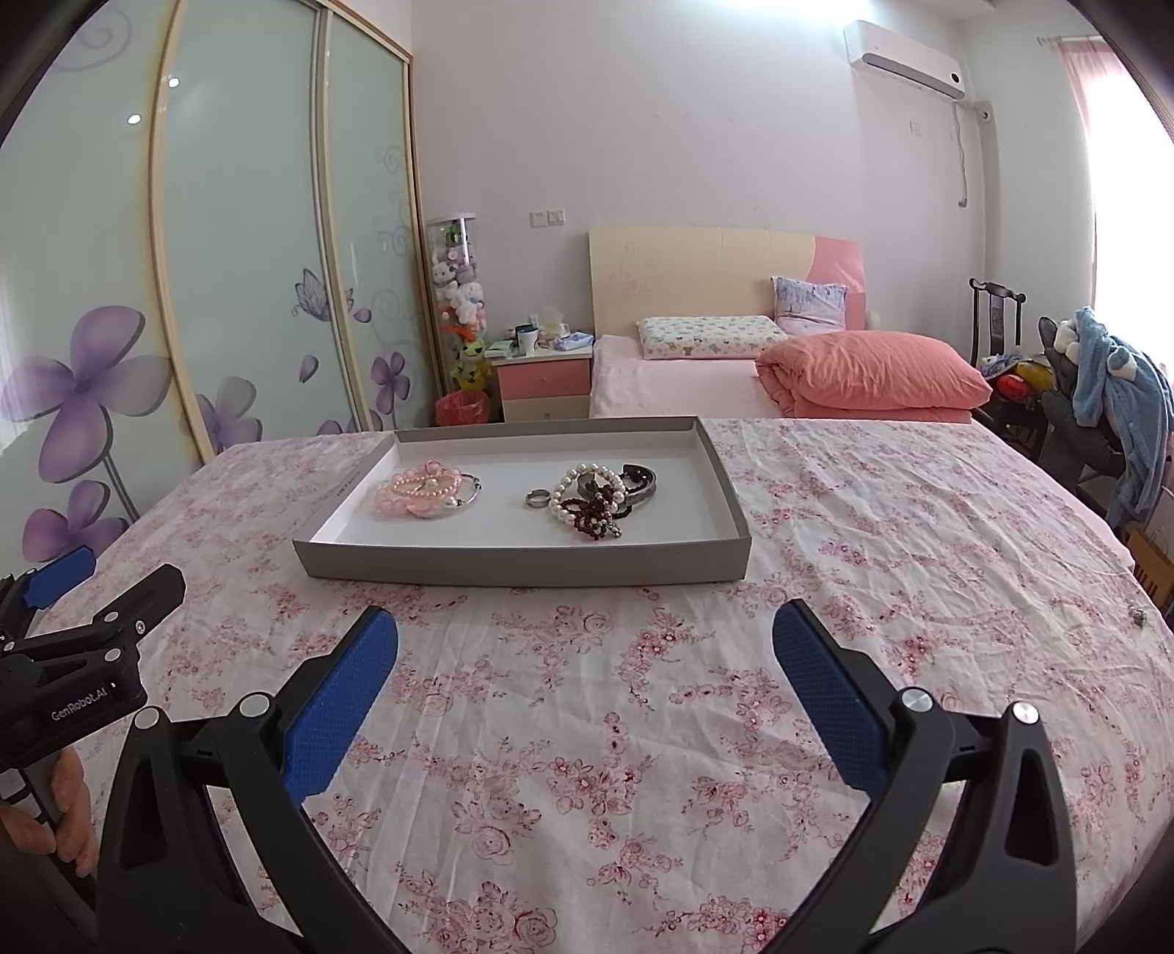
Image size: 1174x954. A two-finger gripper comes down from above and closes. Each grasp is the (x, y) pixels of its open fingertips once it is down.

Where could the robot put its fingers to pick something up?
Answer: [[393, 518], [466, 474]]

